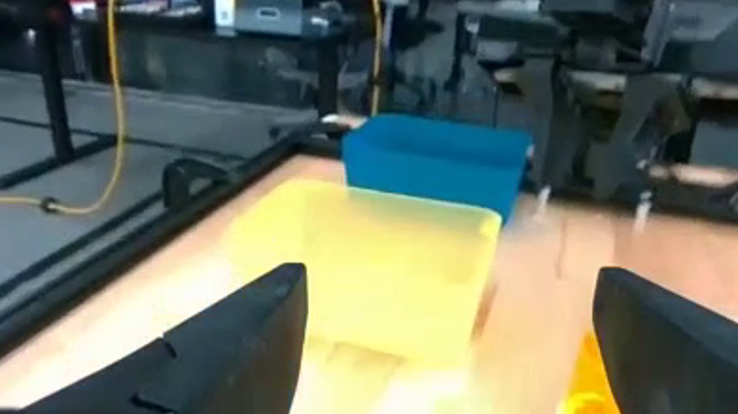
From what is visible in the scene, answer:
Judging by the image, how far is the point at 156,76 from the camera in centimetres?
381.7

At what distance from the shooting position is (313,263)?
1.420ft

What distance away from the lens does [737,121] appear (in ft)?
1.223

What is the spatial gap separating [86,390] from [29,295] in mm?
466

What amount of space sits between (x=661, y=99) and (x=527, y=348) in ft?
0.670

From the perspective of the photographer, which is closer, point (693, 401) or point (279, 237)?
point (693, 401)

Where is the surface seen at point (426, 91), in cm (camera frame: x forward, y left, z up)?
(340.8, -32.7, 64.8)

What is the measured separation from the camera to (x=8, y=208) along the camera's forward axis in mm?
2556

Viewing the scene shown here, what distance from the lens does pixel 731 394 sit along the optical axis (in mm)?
67

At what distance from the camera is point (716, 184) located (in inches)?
28.70

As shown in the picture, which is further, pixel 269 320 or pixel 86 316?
pixel 86 316

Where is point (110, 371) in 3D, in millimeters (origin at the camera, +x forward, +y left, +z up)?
(69, 28, -18)

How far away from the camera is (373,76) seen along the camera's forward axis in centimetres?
297.5

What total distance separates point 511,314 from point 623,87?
20.3 cm

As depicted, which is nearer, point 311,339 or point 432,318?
point 432,318

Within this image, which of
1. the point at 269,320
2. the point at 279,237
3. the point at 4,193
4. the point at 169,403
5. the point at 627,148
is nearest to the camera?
the point at 169,403

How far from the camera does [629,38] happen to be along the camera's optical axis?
1.255 ft

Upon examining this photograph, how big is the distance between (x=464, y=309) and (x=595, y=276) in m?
0.210

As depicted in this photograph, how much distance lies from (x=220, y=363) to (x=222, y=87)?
150.83 inches

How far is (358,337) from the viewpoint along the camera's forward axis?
1.467ft

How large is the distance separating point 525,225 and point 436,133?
0.151 metres

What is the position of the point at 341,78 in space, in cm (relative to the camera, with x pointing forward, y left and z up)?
(299.5, 13.1, 63.1)

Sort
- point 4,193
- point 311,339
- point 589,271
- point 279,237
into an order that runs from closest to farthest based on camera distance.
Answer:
point 311,339
point 279,237
point 589,271
point 4,193
